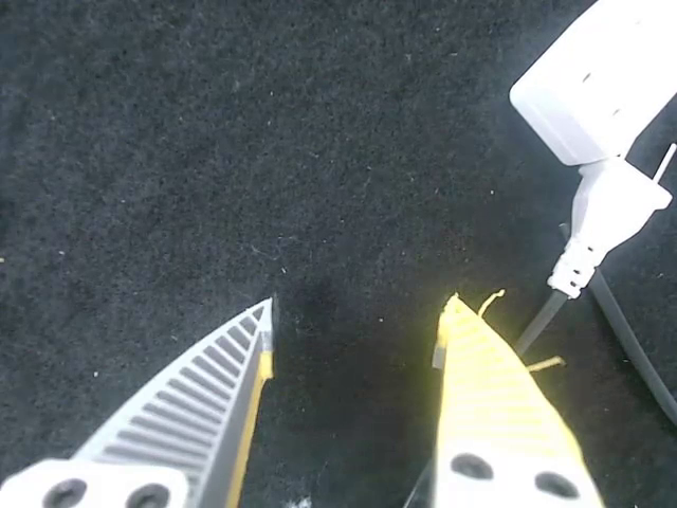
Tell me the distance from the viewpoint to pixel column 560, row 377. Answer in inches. 5.8 inches, roughly.
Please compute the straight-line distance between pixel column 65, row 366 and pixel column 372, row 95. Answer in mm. Roughly 114 millimetres in a straight line.
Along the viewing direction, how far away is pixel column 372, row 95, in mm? Roughly 136 millimetres from the viewpoint.
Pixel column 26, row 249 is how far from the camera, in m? Around 0.130 metres.
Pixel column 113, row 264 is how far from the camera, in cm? It's 13.2 centimetres away.
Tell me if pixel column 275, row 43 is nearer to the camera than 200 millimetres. Yes.
